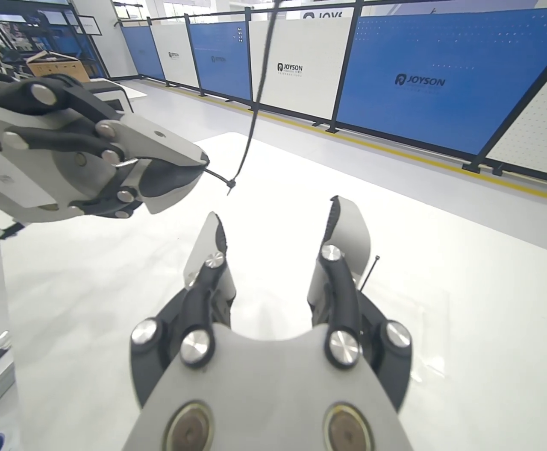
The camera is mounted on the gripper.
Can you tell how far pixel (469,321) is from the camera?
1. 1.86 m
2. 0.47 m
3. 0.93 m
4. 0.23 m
4
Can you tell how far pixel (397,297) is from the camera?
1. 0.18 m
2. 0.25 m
2
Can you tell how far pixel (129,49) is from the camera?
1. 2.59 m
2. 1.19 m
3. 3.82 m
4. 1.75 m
3
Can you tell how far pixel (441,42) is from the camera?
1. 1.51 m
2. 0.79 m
1
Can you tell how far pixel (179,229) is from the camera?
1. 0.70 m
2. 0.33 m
2
